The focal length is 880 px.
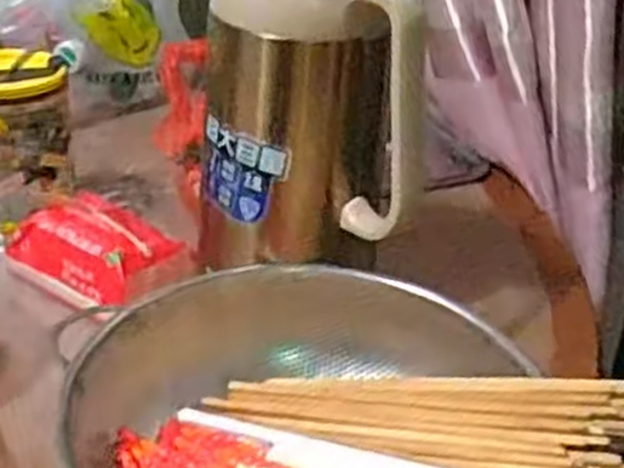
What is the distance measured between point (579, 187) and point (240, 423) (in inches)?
15.29

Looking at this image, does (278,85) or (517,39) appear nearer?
(278,85)

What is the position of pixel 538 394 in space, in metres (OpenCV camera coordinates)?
(0.125, 0.089, 0.488)

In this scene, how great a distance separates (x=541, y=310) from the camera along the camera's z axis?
2.388ft

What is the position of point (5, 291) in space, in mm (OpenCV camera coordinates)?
(-236, 44, 682)

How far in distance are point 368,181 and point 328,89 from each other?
7.1cm

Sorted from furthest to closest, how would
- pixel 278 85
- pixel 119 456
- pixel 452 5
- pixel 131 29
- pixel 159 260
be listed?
1. pixel 131 29
2. pixel 452 5
3. pixel 159 260
4. pixel 278 85
5. pixel 119 456

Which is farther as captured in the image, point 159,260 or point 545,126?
point 545,126

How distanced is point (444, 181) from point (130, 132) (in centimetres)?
36.0

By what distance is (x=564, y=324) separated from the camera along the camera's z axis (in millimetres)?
726

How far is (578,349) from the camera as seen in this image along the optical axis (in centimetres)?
69.8

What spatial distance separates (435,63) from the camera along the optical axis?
3.078 feet

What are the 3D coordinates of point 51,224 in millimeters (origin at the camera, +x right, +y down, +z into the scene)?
(-203, -7, 690)

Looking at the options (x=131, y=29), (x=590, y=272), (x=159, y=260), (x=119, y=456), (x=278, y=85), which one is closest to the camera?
(x=119, y=456)

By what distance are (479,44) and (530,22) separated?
56 mm

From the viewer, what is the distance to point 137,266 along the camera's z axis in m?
0.654

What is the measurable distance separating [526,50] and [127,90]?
0.440 meters

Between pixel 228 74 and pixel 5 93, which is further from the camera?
pixel 5 93

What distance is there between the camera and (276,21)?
1.805 ft

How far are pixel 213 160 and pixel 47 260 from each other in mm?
171

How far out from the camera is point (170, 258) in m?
0.678

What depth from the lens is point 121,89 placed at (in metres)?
0.990

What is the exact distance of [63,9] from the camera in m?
0.962
